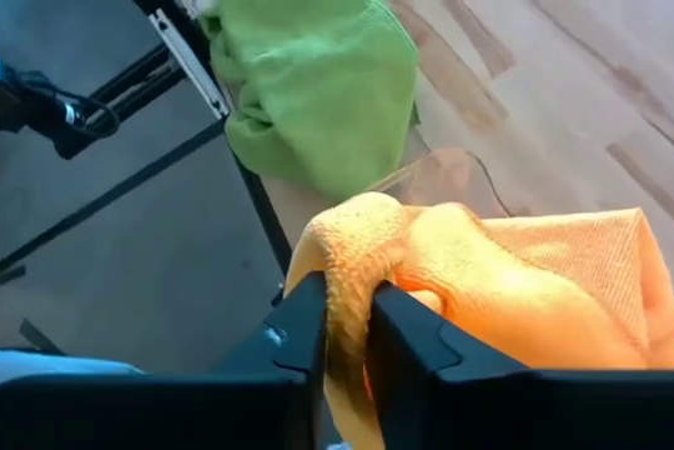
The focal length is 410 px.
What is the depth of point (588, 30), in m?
0.423
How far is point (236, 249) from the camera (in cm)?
159.5
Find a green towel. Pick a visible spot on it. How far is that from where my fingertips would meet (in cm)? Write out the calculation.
Where the fingertips would meet: at (350, 292), depth: about 10.9 cm
Green towel: at (317, 56), depth: about 37.1 cm
Ahead = object depth - fingertip depth = 37.1 - 10.9 = 26.2 cm
Right of the fingertips: about -0.5 cm
Down from the fingertips: about -17.0 cm
Total distance = sqrt(ahead^2 + right^2 + down^2) = sqrt(26.2^2 + (-0.5)^2 + (-17.0)^2) = 31.2 cm
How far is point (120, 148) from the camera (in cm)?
201.8
